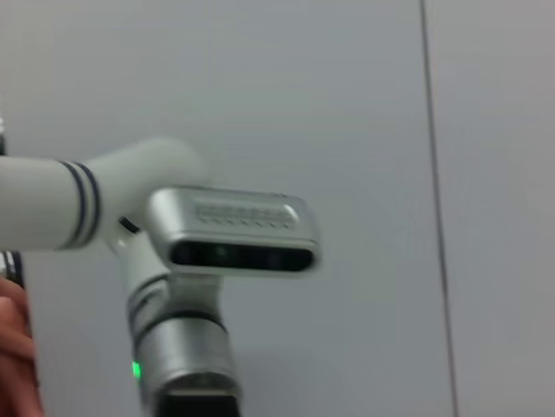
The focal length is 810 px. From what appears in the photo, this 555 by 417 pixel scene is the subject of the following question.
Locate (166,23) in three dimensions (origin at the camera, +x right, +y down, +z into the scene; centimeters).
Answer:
(-10.2, -16.9, 74.7)

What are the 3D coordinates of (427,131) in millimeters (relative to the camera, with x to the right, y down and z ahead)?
(138, -71, 761)

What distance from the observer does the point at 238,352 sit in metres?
0.779

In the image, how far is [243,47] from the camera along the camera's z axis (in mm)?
750

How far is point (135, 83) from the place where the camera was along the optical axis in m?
0.752

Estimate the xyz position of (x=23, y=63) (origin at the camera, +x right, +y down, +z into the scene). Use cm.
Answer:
(-23.7, -13.5, 75.1)

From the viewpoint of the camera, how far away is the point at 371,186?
2.512 ft

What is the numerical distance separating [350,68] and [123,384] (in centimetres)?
36.9

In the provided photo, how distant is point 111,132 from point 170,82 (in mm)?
73

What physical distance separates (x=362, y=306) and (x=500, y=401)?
0.163m

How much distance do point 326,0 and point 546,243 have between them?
30.4 cm

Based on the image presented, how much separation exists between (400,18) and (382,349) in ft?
1.017

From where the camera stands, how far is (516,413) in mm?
793

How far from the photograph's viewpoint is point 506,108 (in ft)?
2.493

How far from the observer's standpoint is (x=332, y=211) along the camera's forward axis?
768mm

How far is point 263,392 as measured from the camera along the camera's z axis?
785 millimetres

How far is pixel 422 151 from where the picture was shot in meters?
0.763

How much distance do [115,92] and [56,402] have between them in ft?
0.998
